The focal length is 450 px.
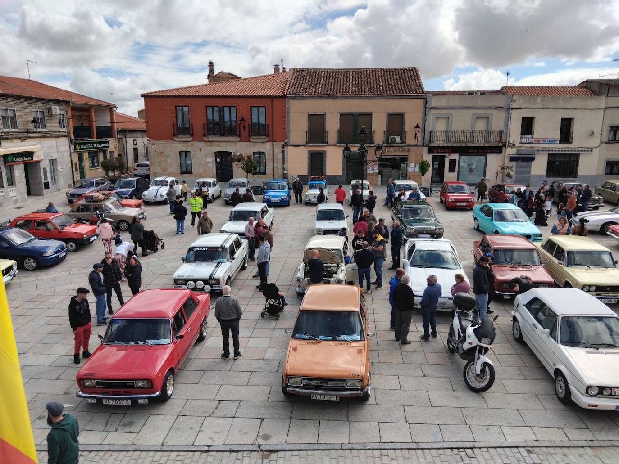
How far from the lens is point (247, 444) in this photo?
6973 mm

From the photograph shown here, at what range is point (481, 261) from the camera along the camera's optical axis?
34.6 feet

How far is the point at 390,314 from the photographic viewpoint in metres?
11.5

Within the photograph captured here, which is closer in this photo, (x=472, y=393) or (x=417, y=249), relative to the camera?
(x=472, y=393)

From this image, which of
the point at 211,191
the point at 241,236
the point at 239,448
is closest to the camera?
the point at 239,448

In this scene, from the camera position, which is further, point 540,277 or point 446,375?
point 540,277

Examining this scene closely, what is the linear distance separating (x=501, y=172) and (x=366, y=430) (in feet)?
99.1

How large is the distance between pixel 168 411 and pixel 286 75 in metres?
34.7

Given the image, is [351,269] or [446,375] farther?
[351,269]

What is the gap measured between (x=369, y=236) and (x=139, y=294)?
23.5 ft

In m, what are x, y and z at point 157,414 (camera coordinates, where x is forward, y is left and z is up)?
(7.74, 2.61, -3.12)

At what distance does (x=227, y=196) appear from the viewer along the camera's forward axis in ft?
90.9

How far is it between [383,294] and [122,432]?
7893mm

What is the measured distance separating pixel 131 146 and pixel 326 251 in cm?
4234

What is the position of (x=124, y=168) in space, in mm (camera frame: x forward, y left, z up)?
(41750, 17101, 5860)

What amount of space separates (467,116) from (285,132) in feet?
43.7

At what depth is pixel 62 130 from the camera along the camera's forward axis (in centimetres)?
3269

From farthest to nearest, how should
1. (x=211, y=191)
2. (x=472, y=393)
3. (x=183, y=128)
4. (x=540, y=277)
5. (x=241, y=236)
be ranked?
(x=183, y=128) > (x=211, y=191) > (x=241, y=236) > (x=540, y=277) > (x=472, y=393)

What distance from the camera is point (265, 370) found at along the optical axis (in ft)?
29.7

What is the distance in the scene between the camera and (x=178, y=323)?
29.1ft

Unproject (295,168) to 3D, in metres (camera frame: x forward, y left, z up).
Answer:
(34.31, 1.08, 4.82)

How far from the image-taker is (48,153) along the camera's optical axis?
30.9 metres

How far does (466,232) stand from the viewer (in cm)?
2059
